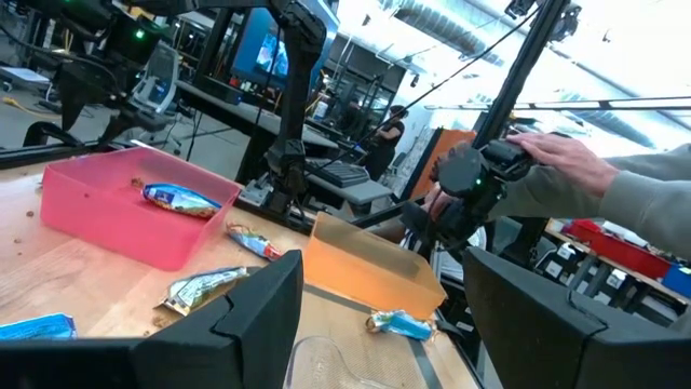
The grey sleeve seen at x=655, y=212 lies to the gripper's right.
The gripper's remaining advance to be level with the grey sleeve seen at x=655, y=212 is 25.8 cm.
